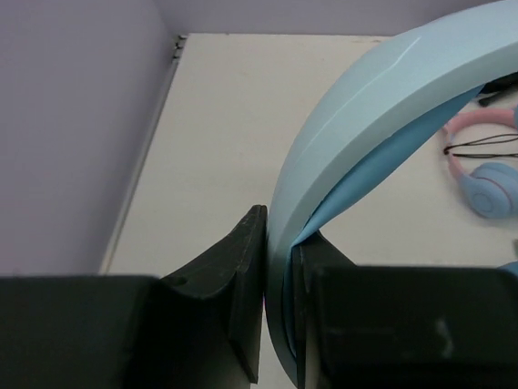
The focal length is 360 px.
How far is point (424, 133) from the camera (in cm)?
9.4
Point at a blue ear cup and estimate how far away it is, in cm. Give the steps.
Pixel: (496, 195)
Edge pixels: (486, 165), (502, 217)
Size in pixels = √((502 - 486)² + (217 - 165)²) = 54 px
Physical size ≈ 7.7 cm
Depth = focal length · physical size / size in pixels = 360 · 7.7 / 54 = 51.3 cm
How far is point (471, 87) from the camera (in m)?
0.08
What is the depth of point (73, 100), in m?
0.53
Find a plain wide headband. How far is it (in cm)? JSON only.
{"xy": [401, 92], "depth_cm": 8.3}
